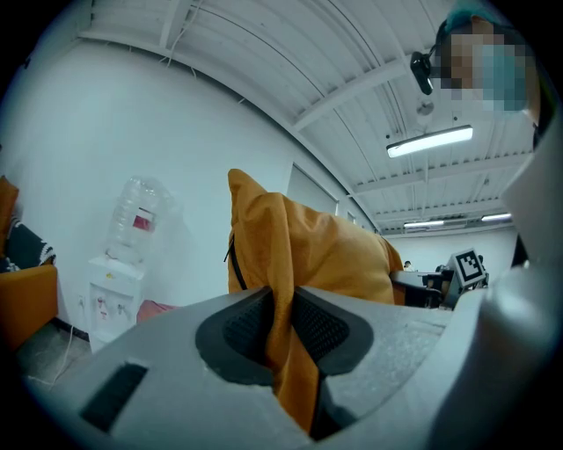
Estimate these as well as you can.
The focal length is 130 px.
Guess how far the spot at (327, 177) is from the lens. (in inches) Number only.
93.0
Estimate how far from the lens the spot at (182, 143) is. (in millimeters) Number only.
886
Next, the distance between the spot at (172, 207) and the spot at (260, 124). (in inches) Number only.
55.2
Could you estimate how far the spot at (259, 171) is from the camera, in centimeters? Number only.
136.9
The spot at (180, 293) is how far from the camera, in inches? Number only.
30.8
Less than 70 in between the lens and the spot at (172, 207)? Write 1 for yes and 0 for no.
1
